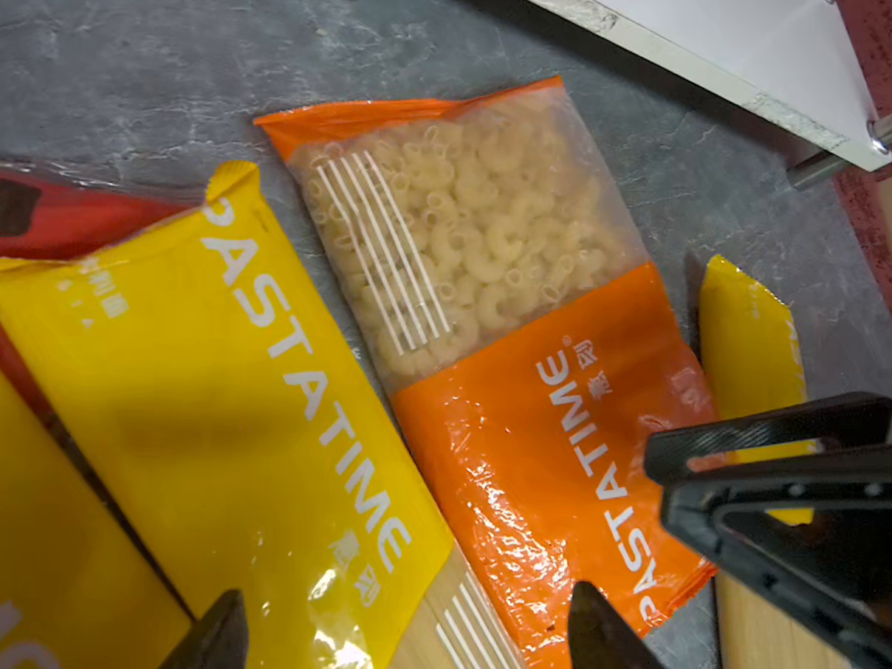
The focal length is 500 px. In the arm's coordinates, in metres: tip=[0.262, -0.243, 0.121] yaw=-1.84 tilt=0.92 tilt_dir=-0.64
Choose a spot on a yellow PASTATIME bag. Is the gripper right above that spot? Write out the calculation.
Yellow PASTATIME bag: pixel (189, 357)
Where the gripper would land: (313, 589)
Offset right in the picture ≈ -0.042 m
Offset up in the picture ≈ 0.059 m
Picture right, in the arm's axes = (cos(yaw), sin(yaw)) = (cos(-1.84), sin(-1.84)) = (-0.266, -0.964)
Picture up, in the arm's axes = (-sin(yaw), cos(yaw)) = (0.964, -0.266)
Move = offset right × picture right + offset up × picture up = -0.042 × (-0.266, -0.964) + 0.059 × (0.964, -0.266) = (0.068, 0.025) m
Goal = tip + move = (0.262, -0.243) + (0.068, 0.025) = (0.330, -0.218) m
Distance to move = √(0.068² + 0.025²) = 0.072 m
Lined up (within 0.02 m)? 0.072 ≥ 0.02, so no
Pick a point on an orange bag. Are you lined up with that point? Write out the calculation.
Orange bag: pixel (534, 388)
Where the gripper would land: (313, 589)
Offset right in the picture ≈ 0.102 m
Offset up in the picture ≈ 0.072 m
Picture right, in the arm's axes = (cos(yaw), sin(yaw)) = (cos(-1.84), sin(-1.84)) = (-0.266, -0.964)
Picture up, in the arm's axes = (-sin(yaw), cos(yaw)) = (0.964, -0.266)
Move = offset right × picture right + offset up × picture up = 0.102 × (-0.266, -0.964) + 0.072 × (0.964, -0.266) = (0.042, -0.117) m
Goal = tip + move = (0.262, -0.243) + (0.042, -0.117) = (0.304, -0.360) m
Distance to move = √(0.042² + (-0.117)²) = 0.124 m
Lined up (within 0.02 m)? 0.124 ≥ 0.02, so no
